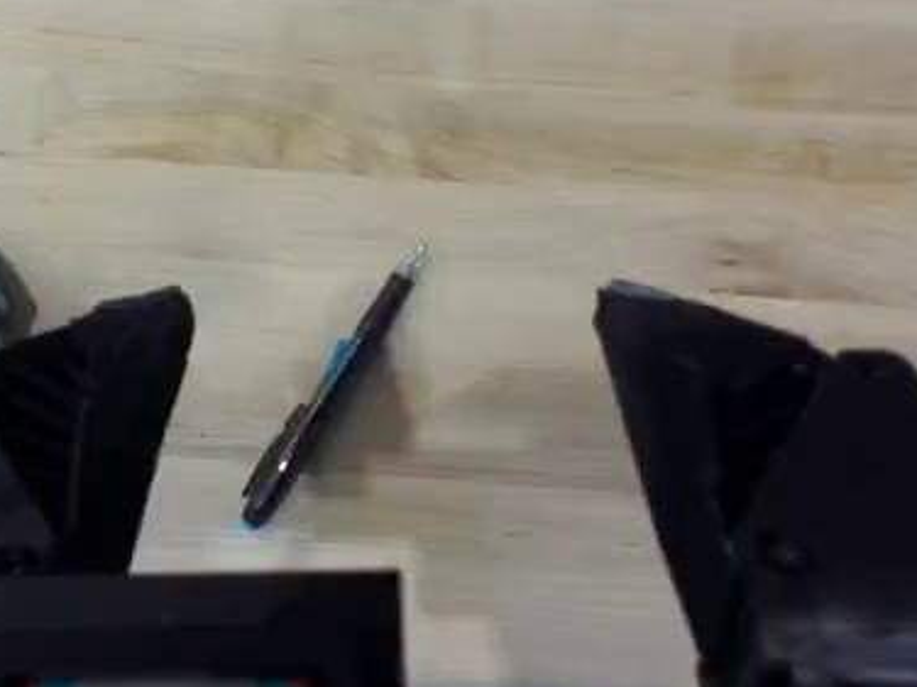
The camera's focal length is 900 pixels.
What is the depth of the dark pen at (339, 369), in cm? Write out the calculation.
Physical span ≈ 14.1 cm
Edges: (244, 525), (413, 250)
Span in the image = √((413 - 244)² + (525 - 250)²) = 323 px
Depth = focal length × physical span / span in the image = 900 × 14.1 / 323 = 39.3 cm
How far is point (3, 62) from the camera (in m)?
0.442
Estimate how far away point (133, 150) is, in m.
0.430
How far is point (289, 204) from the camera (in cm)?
42.1
